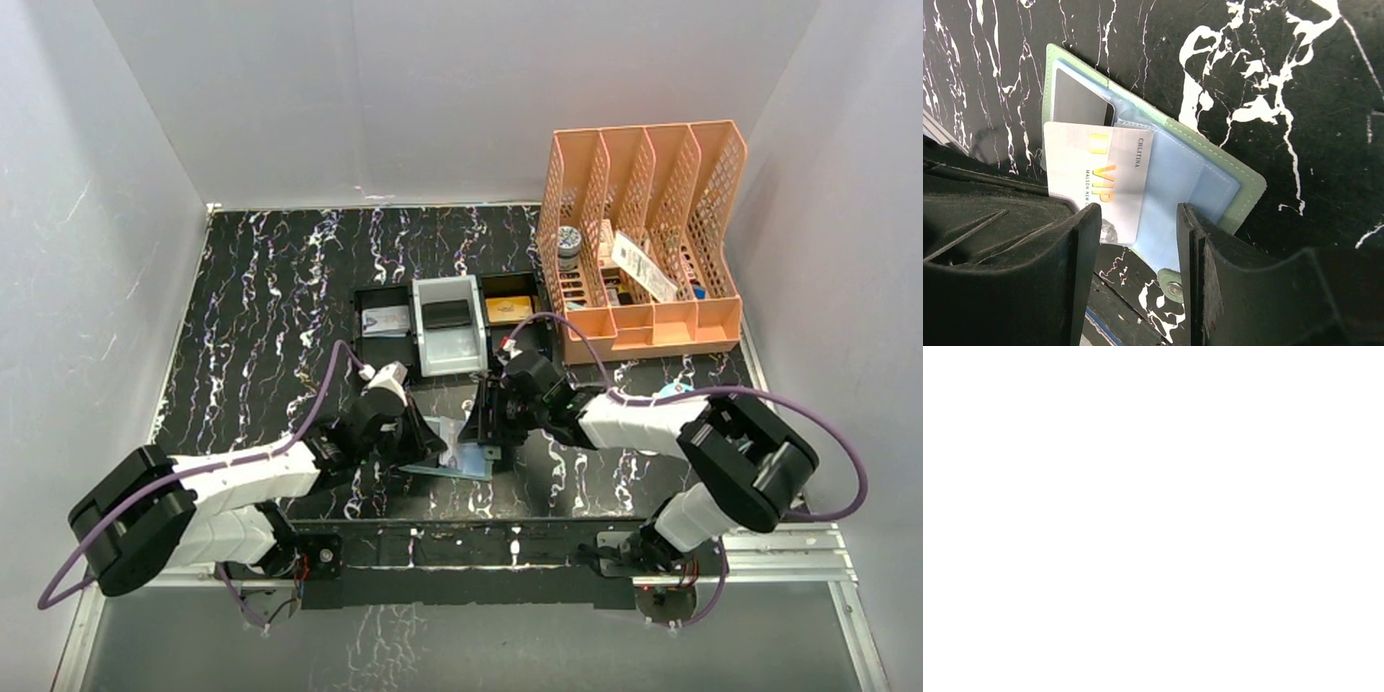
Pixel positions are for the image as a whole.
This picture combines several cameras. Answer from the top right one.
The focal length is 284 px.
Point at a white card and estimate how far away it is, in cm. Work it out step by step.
Position in the image: (1099, 181)
Edges: (1048, 179), (1144, 188)
Apparent span = √((1144 - 1048)² + (188 - 179)²) = 96 px
True span ≈ 5.3 cm
Distance from the camera = focal length × true span / apparent span = 284 × 5.3 / 96 = 15.7 cm
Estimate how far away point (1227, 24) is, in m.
0.112
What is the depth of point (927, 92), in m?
0.419
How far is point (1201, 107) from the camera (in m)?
0.132
